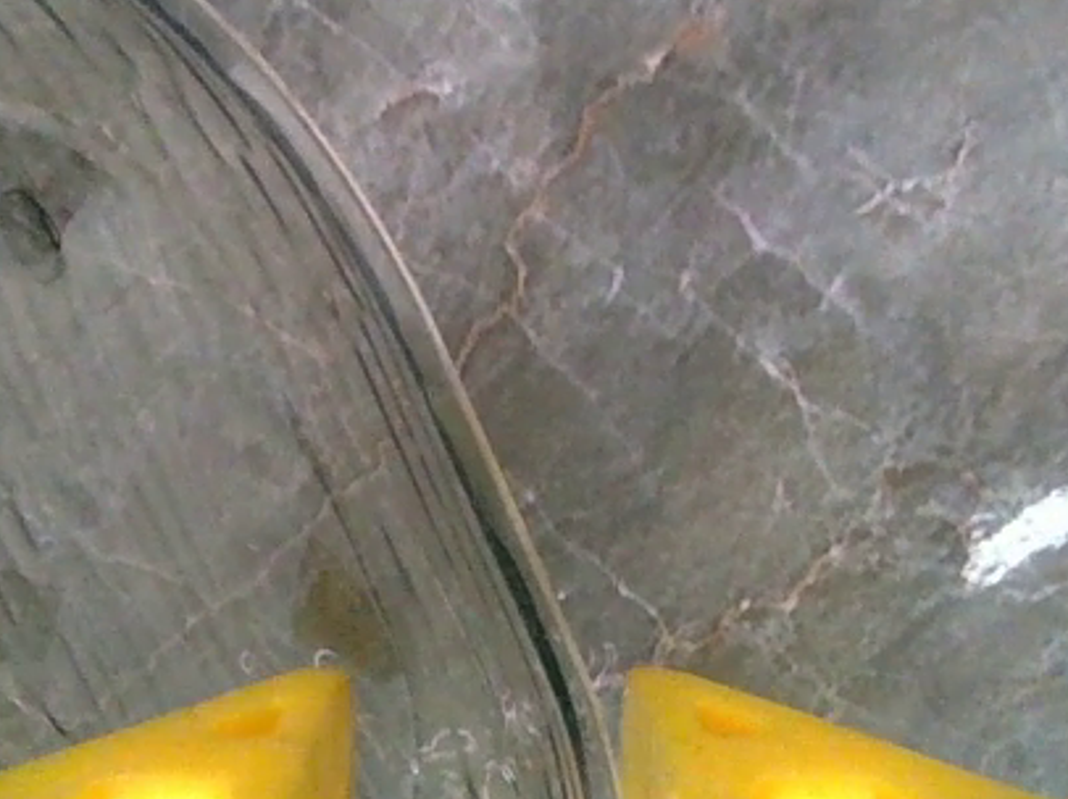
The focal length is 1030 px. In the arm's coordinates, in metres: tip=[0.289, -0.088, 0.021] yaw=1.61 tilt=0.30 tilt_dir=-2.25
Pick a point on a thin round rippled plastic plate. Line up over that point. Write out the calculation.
Thin round rippled plastic plate: at (51, 416)
Where the gripper would land: (507, 673)
Error right in the picture ≈ -0.046 m
Error up in the picture ≈ 0.023 m
Picture right, in the arm's axes = (cos(yaw), sin(yaw)) = (cos(1.61), sin(1.61)) = (-0.039, 0.999)
Picture up, in the arm's axes = (-sin(yaw), cos(yaw)) = (-0.999, -0.039)
Move = error right × picture right + error up × picture up = -0.046 × (-0.039, 0.999) + 0.023 × (-0.999, -0.039) = (-0.021, -0.047) m
Goal = tip + move = (0.289, -0.088) + (-0.021, -0.047) = (0.268, -0.135) m
Length of the move = √((-0.021)² + (-0.047)²) = 0.051 m
Already lined up (within 0.02 m)? 0.051 ≥ 0.02, so no
